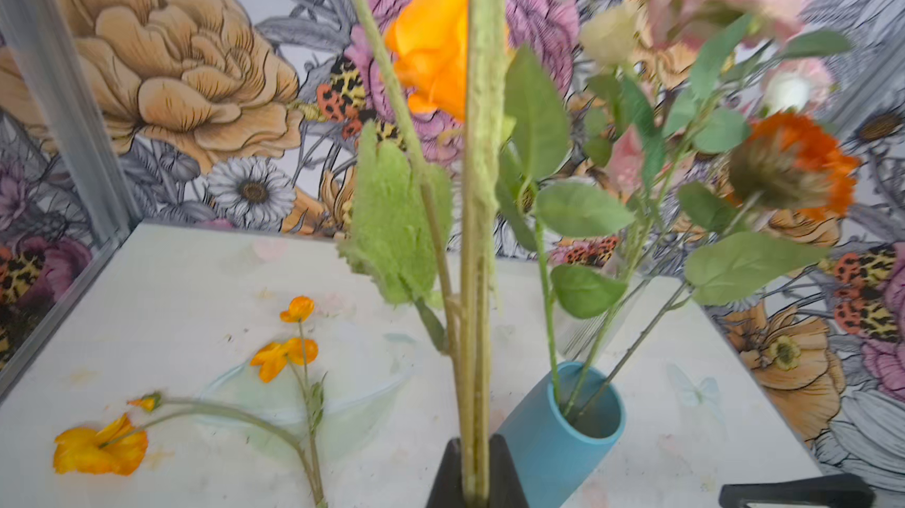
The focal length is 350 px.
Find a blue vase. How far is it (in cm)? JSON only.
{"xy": [558, 454], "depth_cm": 29.1}
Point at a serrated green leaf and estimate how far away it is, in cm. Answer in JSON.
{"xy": [733, 266], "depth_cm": 28.1}
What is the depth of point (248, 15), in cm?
44.5
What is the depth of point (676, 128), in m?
0.25
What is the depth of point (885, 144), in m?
0.62
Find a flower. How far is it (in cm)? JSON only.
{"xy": [187, 76], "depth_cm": 47.5}
